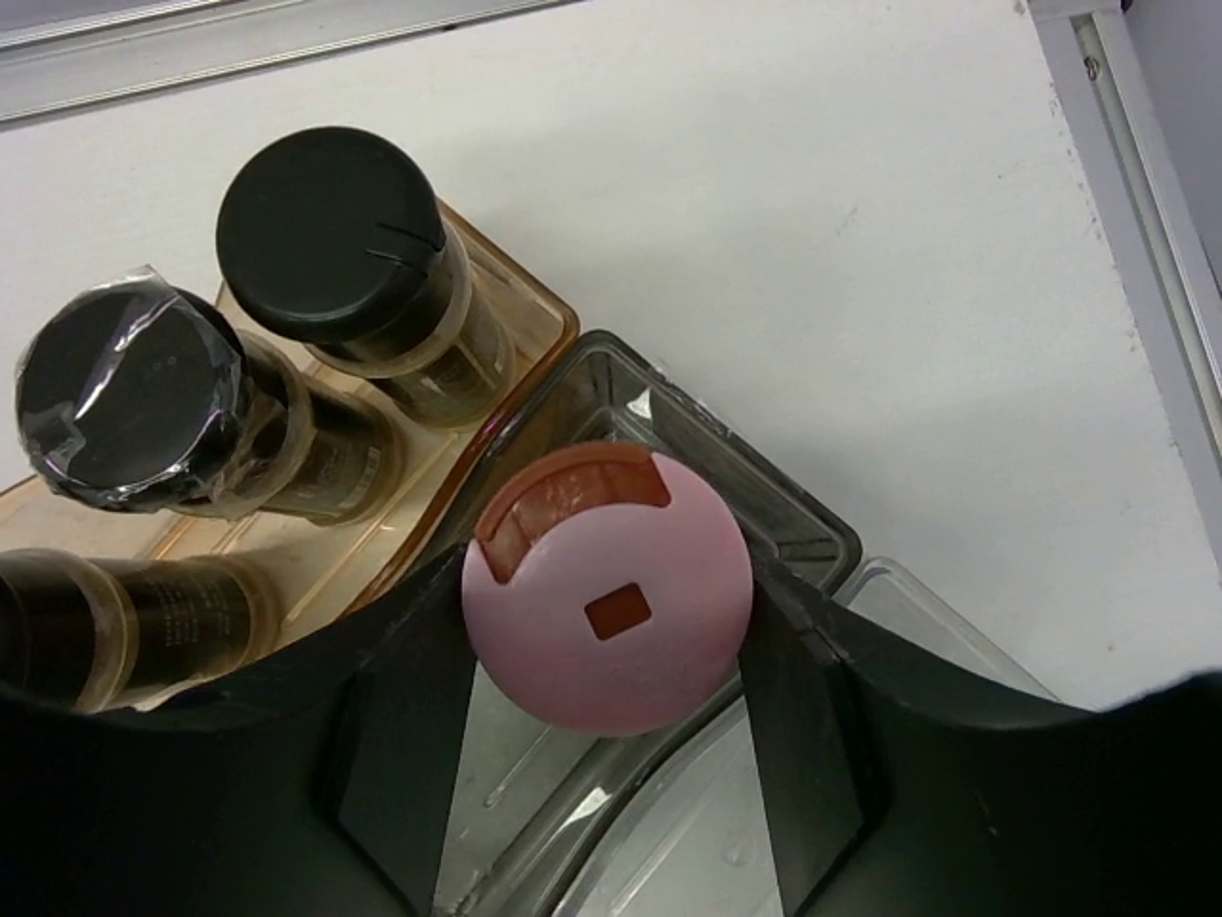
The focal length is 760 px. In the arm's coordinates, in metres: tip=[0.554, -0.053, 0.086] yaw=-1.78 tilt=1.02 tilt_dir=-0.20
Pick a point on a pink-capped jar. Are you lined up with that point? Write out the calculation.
Pink-capped jar: pixel (608, 583)
Where the gripper would land, going straight down: (604, 560)
Error right in the image ≈ 0.001 m
Error up in the image ≈ -0.005 m
Image right, in the arm's axes = (cos(yaw), sin(yaw)) = (cos(-1.78), sin(-1.78)) = (-0.208, -0.978)
Image up, in the arm's axes = (-sin(yaw), cos(yaw)) = (0.978, -0.208)
Move = error right · image right + error up · image up = 0.001 · (-0.208, -0.978) + (-0.005) · (0.978, -0.208) = (-0.005, 0.000) m
Goal = tip + move = (0.554, -0.053) + (-0.005, 0.000) = (0.549, -0.053) m
Distance to move = √((-0.005)² + 0.000²) = 0.005 m
Lined up (within 0.02 m)? 0.005 < 0.02, so yes
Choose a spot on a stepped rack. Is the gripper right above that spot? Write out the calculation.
Stepped rack: pixel (443, 383)
Where the gripper would land, going straight down: (604, 560)
Error right in the image ≈ -0.040 m
Error up in the image ≈ 0.044 m
Image right, in the arm's axes = (cos(yaw), sin(yaw)) = (cos(-1.78), sin(-1.78)) = (-0.208, -0.978)
Image up, in the arm's axes = (-sin(yaw), cos(yaw)) = (0.978, -0.208)
Move = error right · image right + error up · image up = -0.040 · (-0.208, -0.978) + 0.044 · (0.978, -0.208) = (0.051, 0.030) m
Goal = tip + move = (0.554, -0.053) + (0.051, 0.030) = (0.605, -0.023) m
Distance to move = √(0.051² + 0.030²) = 0.059 m
Lined up (within 0.02 m)? 0.059 ≥ 0.02, so no
